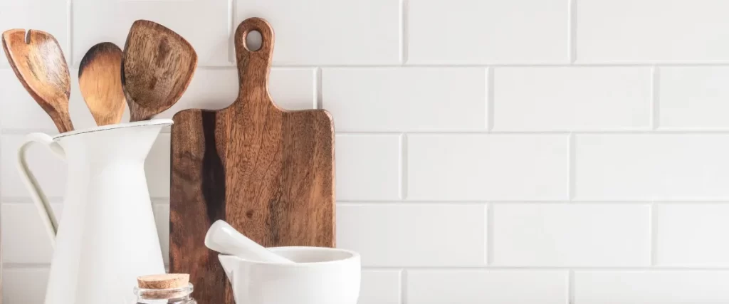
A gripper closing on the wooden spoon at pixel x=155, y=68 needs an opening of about 0.079 m.
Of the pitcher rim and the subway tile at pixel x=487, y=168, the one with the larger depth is the subway tile.
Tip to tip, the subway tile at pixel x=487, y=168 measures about 0.199 m.
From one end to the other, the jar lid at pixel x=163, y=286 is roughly 0.056 m.
